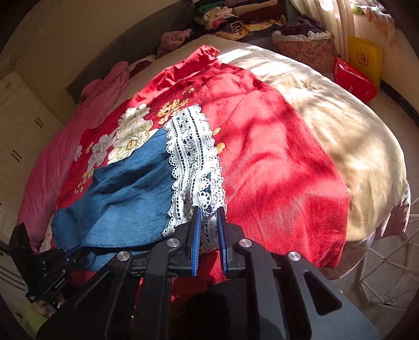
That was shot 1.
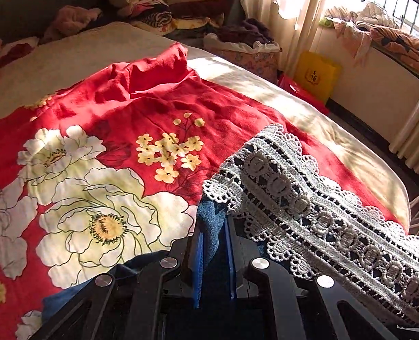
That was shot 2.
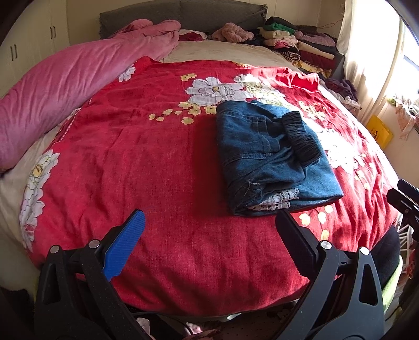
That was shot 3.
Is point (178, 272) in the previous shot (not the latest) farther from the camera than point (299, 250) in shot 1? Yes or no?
no
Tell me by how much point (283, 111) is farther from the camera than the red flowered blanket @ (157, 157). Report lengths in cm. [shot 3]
6.7 centimetres
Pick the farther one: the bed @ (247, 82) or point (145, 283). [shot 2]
the bed @ (247, 82)
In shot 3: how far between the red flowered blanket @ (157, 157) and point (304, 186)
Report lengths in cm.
21.6 centimetres
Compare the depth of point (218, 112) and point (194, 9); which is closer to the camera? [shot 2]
point (218, 112)
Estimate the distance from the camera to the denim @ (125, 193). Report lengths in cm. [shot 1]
24.5 centimetres
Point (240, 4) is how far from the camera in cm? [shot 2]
134.0 centimetres
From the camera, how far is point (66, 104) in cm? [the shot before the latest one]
29.2 centimetres
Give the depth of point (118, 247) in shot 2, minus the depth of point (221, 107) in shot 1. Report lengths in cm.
-8.1 centimetres
